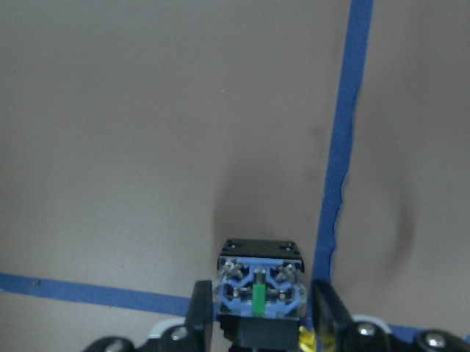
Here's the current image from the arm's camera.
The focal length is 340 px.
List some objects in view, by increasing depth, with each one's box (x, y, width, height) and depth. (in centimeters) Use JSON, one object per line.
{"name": "blue tape", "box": [312, 0, 61, 281], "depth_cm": 14.7}
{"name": "blue tape", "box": [0, 273, 189, 43], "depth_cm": 16.8}

